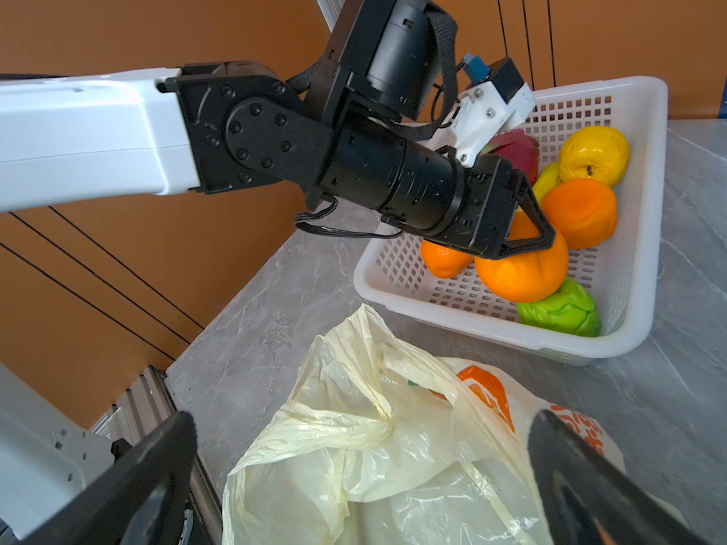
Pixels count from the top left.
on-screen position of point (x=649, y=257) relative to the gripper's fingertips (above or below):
above
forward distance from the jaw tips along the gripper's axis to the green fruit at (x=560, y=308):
17 centimetres
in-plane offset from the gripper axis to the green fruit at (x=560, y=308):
18 centimetres right; 10 centimetres down
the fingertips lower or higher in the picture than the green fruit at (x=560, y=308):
lower
